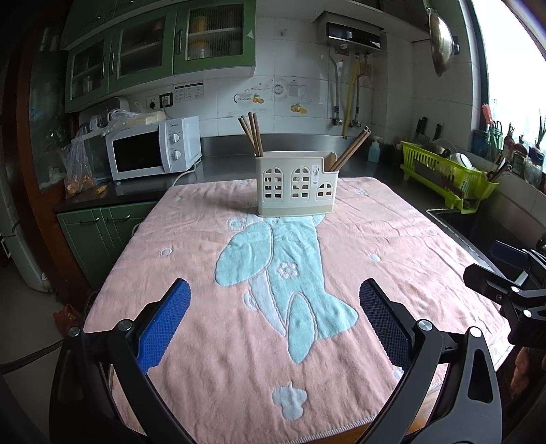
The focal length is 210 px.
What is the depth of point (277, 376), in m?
0.188
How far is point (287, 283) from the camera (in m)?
0.321
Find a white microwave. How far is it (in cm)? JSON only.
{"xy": [163, 147], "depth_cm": 78.2}
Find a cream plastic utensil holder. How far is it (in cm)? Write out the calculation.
Location: (294, 185)
Edges: (256, 184), (336, 182)
Span in pixels = sqrt((336 - 256)^2 + (184 - 182)^2) = 80 px
Physical span: about 18.9 cm
Distance = focal length * physical span / span in pixels = 210 * 18.9 / 80 = 49.6 cm
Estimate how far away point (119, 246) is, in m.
0.801
